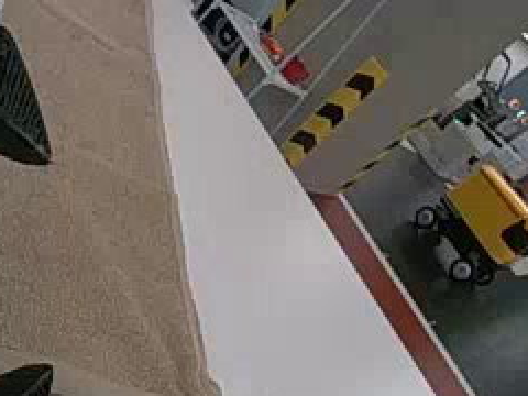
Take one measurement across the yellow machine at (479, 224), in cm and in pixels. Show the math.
Physical size ≈ 72.4 cm
Opposite edges: (454, 188), (506, 264)
Apparent size = √((506 - 454)² + (264 - 188)²) = 92 px
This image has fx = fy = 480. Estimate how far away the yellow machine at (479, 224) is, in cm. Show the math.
Distance = focal length · physical size / apparent size = 480 · 72.4 / 92 = 377.7 cm
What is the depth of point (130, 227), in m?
0.363
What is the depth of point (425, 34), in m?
2.063
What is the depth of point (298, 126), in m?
2.421
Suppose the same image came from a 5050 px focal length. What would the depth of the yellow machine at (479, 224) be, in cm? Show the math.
Distance = focal length · physical size / apparent size = 5050 · 72.4 / 92 = 3974.1 cm
